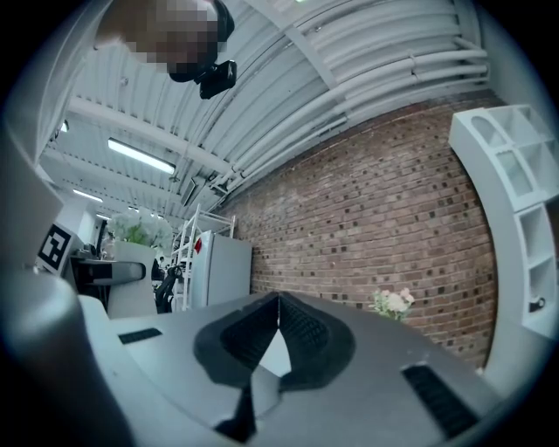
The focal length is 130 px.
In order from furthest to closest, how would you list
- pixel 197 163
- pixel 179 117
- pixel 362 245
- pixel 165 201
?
pixel 165 201
pixel 197 163
pixel 179 117
pixel 362 245

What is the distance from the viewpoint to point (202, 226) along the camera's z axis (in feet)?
6.870

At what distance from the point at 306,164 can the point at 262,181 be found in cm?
77.6

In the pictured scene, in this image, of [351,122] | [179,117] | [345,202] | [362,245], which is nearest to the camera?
[362,245]

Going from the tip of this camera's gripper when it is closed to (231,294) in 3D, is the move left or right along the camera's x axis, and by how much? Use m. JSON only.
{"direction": "left", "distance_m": 0.497}

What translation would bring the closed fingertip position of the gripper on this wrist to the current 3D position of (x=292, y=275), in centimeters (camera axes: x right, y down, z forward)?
(11.6, 43.0, 106.3)

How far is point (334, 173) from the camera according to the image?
1149mm

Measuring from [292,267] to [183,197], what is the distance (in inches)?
114.44

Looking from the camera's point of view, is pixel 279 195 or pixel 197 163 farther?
pixel 197 163

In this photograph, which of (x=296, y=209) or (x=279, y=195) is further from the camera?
(x=279, y=195)

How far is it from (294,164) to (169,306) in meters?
2.541

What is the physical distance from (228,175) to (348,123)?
5.678 ft

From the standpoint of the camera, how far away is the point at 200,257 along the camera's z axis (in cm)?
121.1

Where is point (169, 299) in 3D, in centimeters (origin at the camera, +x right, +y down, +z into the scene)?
(-167.1, 115.0, 145.9)

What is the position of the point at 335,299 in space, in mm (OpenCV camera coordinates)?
(409, 565, 852)

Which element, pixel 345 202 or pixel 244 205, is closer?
pixel 345 202

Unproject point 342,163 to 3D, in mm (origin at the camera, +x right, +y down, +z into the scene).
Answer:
(588, -564, 1115)

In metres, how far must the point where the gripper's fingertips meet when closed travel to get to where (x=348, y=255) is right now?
0.952

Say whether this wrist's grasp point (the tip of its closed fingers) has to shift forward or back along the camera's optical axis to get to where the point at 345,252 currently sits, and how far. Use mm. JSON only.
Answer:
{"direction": "forward", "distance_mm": 807}

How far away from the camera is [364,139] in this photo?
100.9 centimetres

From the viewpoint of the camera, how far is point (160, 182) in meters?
2.405

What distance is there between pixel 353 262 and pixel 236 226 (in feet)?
5.899

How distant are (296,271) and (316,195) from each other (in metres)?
0.746

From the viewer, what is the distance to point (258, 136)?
1663 millimetres

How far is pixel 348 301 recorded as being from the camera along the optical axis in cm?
79.1

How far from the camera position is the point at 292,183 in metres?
1.498

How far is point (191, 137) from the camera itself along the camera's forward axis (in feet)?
4.563
